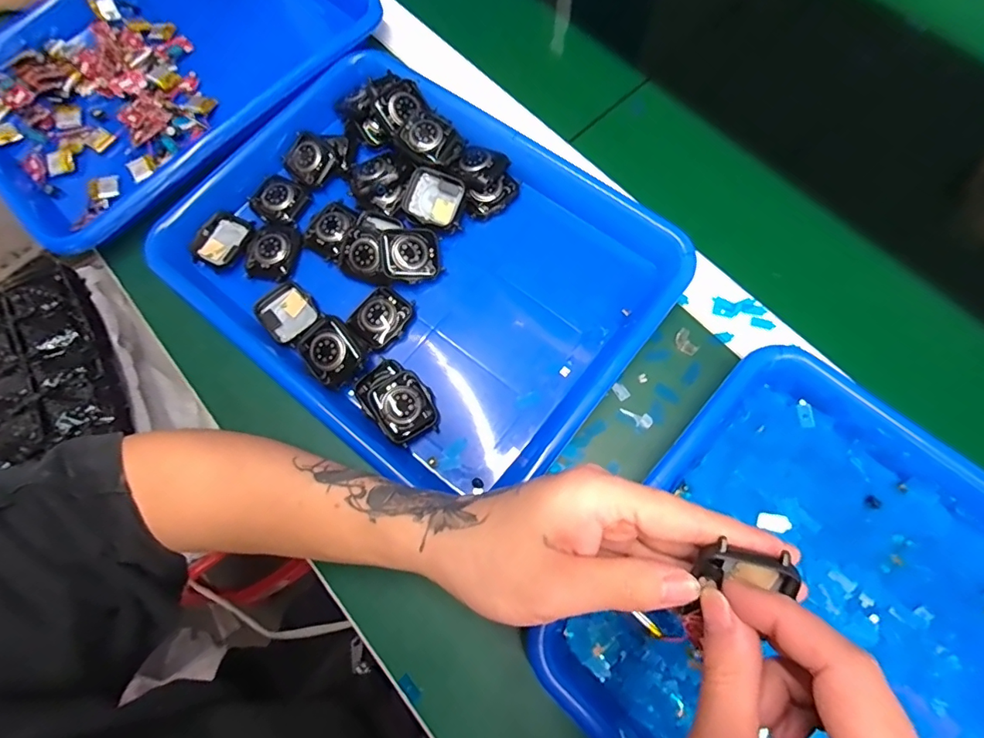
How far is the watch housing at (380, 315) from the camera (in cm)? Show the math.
Edges: (361, 340), (403, 298)
Actual span ≈ 4.3 cm
Apparent span = sqrt((403 - 361)^2 + (340 - 298)^2) = 59 px
Focal length ≈ 490 px
Depth = focal length * actual span / apparent span = 490 * 4.3 / 59 = 35.7 cm
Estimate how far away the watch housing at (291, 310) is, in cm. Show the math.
Edges: (265, 330), (309, 294)
Actual span ≈ 4.1 cm
Apparent span = sqrt((309 - 265)^2 + (330 - 294)^2) = 57 px
Depth = focal length * actual span / apparent span = 490 * 4.1 / 57 = 35.2 cm
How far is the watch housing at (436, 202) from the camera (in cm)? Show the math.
Edges: (406, 186), (460, 207)
Actual span ≈ 4.4 cm
Apparent span = sqrt((460 - 406)^2 + (207 - 186)^2) = 58 px
Depth = focal length * actual span / apparent span = 490 * 4.4 / 58 = 37.2 cm
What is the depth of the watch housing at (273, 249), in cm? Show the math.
Edges: (245, 253), (300, 252)
Actual span ≈ 4.2 cm
Apparent span = sqrt((300 - 245)^2 + (253 - 252)^2) = 55 px
Depth = focal length * actual span / apparent span = 490 * 4.2 / 55 = 37.4 cm
